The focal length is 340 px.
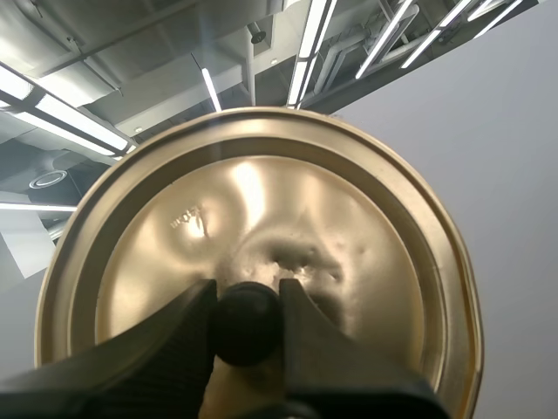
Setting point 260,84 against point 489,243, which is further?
point 260,84

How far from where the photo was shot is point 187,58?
2536 mm

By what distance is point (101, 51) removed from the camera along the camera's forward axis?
205.8cm

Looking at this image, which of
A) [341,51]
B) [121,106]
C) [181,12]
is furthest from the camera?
[341,51]

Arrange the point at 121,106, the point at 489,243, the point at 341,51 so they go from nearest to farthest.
the point at 489,243
the point at 121,106
the point at 341,51

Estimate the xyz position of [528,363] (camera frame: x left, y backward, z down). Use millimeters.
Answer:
(-329, -453, 209)

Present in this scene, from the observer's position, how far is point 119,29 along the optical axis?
1964 mm

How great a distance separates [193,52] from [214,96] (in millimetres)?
752

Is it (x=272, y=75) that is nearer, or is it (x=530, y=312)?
(x=530, y=312)

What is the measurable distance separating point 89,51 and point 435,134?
2.272 metres

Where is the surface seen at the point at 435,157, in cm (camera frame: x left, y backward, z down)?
(-20.7, -46.4, -7.0)

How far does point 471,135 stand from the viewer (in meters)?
0.469

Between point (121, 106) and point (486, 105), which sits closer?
point (486, 105)

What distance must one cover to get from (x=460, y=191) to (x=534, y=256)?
0.132 metres

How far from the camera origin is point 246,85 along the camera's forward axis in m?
3.261

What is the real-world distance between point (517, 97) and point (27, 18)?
221.8 cm

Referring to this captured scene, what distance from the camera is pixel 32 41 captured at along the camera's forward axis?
1848 millimetres

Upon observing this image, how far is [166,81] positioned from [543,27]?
2.700m

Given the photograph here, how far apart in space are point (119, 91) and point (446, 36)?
3.360 m

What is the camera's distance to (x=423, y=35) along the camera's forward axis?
11.674 ft

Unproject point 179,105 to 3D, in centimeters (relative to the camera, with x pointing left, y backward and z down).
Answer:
(99.3, -316.6, -96.9)

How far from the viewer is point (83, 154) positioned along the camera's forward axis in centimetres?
298.9

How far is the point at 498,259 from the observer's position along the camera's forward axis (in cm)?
45.2
